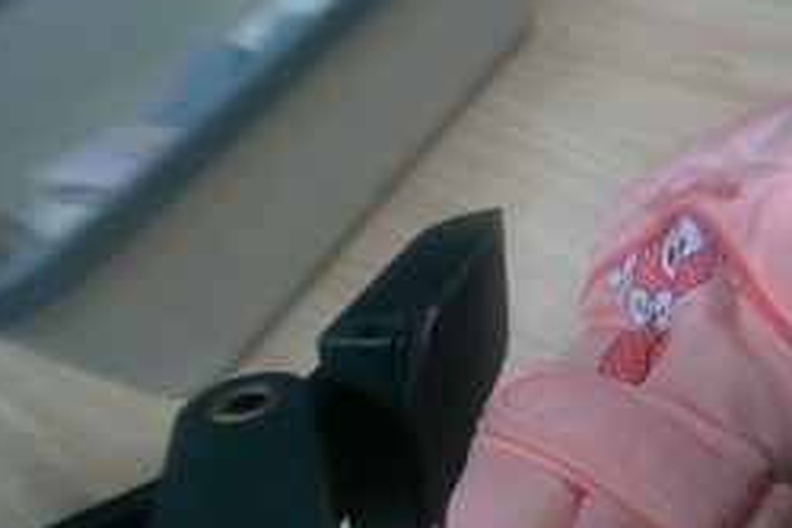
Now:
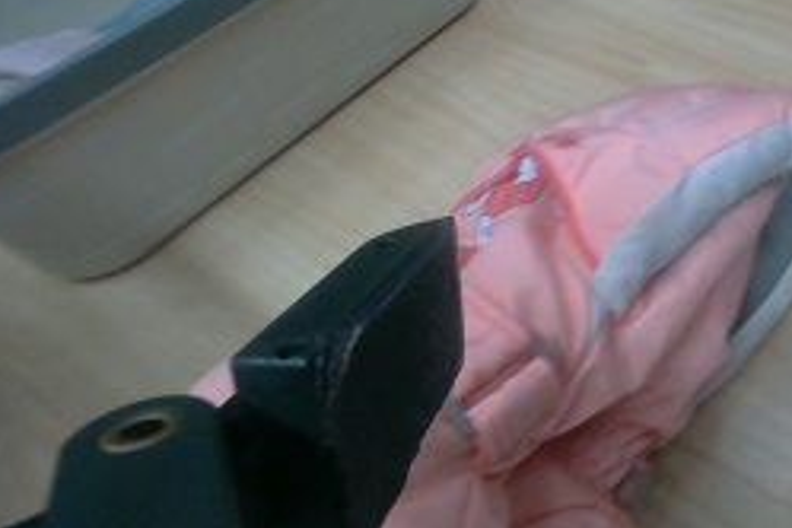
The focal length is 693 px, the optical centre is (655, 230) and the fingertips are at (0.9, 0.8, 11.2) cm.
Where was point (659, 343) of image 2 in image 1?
out of view
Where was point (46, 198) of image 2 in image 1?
[140, 316]
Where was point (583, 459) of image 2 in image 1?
out of view
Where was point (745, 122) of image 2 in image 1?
out of view
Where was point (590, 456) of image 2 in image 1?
out of view
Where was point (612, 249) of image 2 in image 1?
out of view
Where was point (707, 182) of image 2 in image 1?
out of view
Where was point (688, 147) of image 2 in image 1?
out of view
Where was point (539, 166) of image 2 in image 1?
[702, 229]
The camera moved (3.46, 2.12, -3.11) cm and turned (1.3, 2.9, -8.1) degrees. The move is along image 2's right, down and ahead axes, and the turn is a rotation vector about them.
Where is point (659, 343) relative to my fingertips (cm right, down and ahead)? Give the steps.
In image 1: out of view, so can't triangulate
Depth by eye ≈ 17.9 cm
Right of the camera = (x − centre x) × depth ÷ focal length = (659 − 655) × 17.9 ÷ 693 = 0.1 cm
Down from the camera = (y − centre y) × depth ÷ focal length = (343 − 230) × 17.9 ÷ 693 = 2.9 cm
Offset = (right, down, depth) − fingertips = (0.1, 2.9, 17.9) − (0.9, 0.8, 11.2) = (-0.8, 2.1, 6.7) cm
Between the fingers? no
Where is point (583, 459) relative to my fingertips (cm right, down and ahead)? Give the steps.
In image 1: out of view, so can't triangulate
Depth by eye ≈ 18.5 cm
Right of the camera = (x − centre x) × depth ÷ focal length = (583 − 655) × 18.5 ÷ 693 = -1.9 cm
Down from the camera = (y − centre y) × depth ÷ focal length = (459 − 230) × 18.5 ÷ 693 = 6.1 cm
Offset = (right, down, depth) − fingertips = (-1.9, 6.1, 18.5) − (0.9, 0.8, 11.2) = (-2.8, 5.3, 7.3) cm
Between the fingers? no
